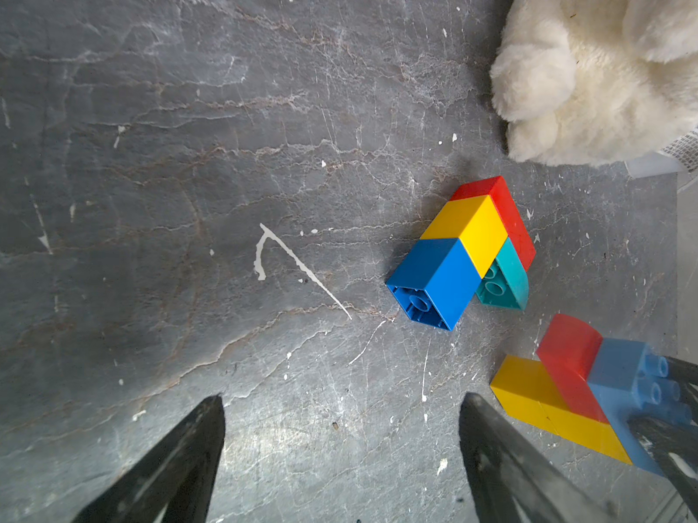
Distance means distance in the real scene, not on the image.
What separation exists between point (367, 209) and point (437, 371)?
0.117 metres

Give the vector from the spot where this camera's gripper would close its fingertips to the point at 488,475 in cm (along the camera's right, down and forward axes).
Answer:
(4.1, 0.9, -1.2)

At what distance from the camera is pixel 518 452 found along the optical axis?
72 mm

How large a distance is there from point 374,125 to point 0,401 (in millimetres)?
194

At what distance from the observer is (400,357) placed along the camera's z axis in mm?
189

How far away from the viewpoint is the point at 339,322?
0.164 meters

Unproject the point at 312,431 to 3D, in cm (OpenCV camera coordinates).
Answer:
(-2.0, 8.3, 15.7)

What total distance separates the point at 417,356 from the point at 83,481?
0.169m

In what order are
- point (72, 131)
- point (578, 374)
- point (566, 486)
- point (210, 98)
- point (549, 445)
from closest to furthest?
point (566, 486) < point (72, 131) < point (210, 98) < point (578, 374) < point (549, 445)

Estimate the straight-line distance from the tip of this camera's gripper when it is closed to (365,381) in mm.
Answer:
81

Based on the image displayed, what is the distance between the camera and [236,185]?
13.3 centimetres

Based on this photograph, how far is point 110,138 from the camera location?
108mm

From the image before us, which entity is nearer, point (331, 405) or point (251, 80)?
point (251, 80)

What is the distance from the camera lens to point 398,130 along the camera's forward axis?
18.4 centimetres

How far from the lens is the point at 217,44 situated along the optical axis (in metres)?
0.127

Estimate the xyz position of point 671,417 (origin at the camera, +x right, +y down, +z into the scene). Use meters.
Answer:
(0.147, 0.067, 0.140)

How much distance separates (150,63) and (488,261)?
0.639 feet

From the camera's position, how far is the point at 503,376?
9.39 inches

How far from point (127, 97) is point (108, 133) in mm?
15

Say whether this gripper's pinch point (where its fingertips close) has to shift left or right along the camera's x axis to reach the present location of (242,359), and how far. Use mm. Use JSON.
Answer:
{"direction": "left", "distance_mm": 47}

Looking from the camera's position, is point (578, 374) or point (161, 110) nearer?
point (161, 110)

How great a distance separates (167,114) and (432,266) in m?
0.143

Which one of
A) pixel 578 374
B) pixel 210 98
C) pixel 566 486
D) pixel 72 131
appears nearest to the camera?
pixel 566 486

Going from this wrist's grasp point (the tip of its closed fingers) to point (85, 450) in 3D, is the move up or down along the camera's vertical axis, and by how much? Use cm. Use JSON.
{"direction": "down", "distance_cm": 1.9}

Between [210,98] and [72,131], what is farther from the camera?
[210,98]

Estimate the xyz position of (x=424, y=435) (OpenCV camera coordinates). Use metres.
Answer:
(0.050, 0.108, 0.201)

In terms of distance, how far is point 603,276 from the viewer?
1.187 ft
